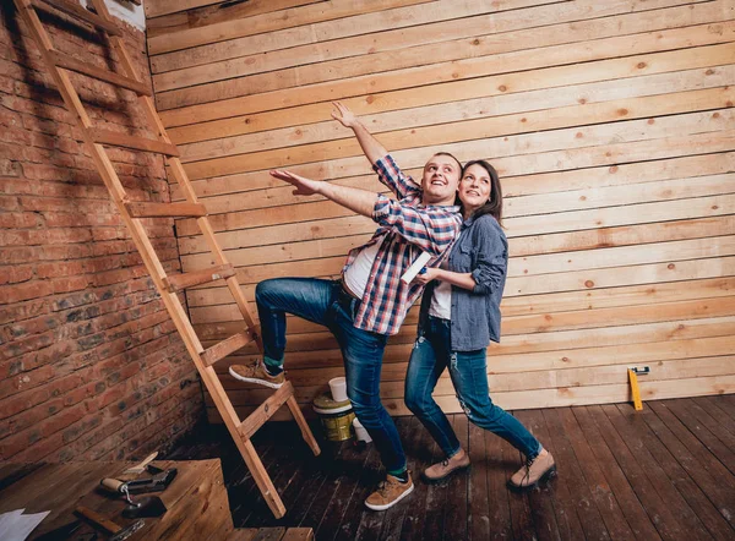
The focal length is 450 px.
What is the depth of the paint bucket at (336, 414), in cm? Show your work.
Opposite edges: (328, 392), (328, 440)
Real size ~ 32.7 cm
Apparent size = 440 - 392 = 48 px
Distance from the camera = focal length * real size / apparent size = 450 * 32.7 / 48 = 306.6 cm
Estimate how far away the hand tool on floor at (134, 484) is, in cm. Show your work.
Opposite edges: (99, 487), (176, 475)
Real size ~ 27.3 cm
Apparent size = sqrt((176 - 99)**2 + (487 - 475)**2) = 78 px
Distance from the camera = focal length * real size / apparent size = 450 * 27.3 / 78 = 157.5 cm
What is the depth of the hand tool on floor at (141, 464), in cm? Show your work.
Opposite edges: (124, 473), (158, 451)
Real size ~ 15.0 cm
Apparent size = sqrt((158 - 124)**2 + (473 - 451)**2) = 40 px
Distance from the camera = focal length * real size / apparent size = 450 * 15.0 / 40 = 168.8 cm
